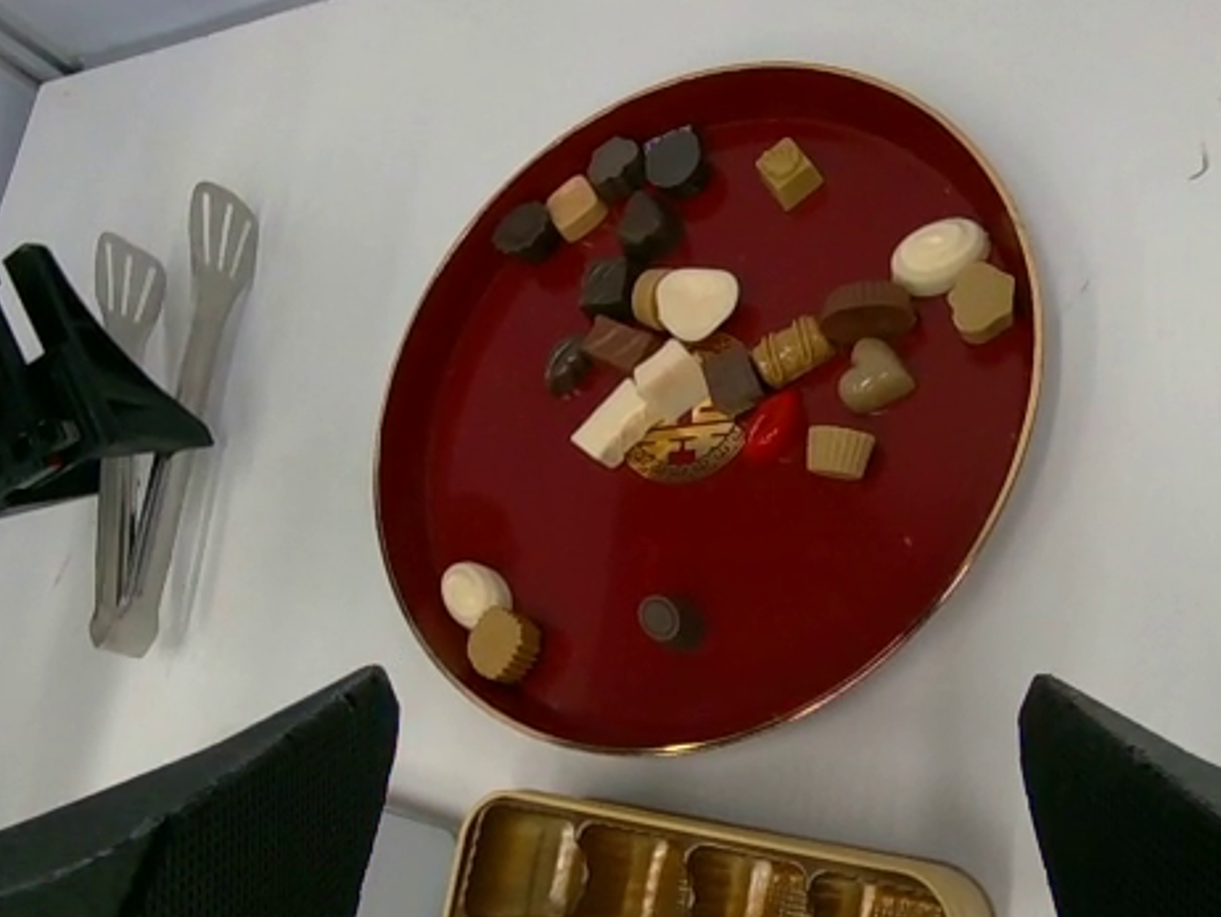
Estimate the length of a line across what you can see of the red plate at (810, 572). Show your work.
Physical size ≈ 29.6 cm
Opposite edges: (445, 672), (972, 145)
Size in pixels = √((972 - 445)² + (672 - 145)²) = 745 px
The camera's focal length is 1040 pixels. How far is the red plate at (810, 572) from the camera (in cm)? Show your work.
Depth = focal length × physical size / size in pixels = 1040 × 29.6 / 745 = 41.3 cm
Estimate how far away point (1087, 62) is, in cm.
40.9
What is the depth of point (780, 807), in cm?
38.2
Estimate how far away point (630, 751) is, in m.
0.386
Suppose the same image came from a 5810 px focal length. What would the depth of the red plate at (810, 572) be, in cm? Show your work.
Depth = focal length × physical size / size in pixels = 5810 × 29.6 / 745 = 230.8 cm
